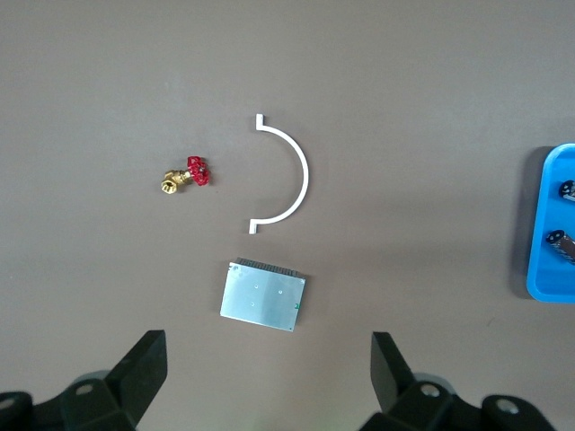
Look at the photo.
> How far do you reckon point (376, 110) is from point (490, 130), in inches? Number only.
7.5
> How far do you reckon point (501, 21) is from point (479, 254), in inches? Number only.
14.9
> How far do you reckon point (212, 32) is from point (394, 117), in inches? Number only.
12.9
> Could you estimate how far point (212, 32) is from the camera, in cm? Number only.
56.0
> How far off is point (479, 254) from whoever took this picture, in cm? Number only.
60.4
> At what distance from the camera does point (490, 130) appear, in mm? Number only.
569
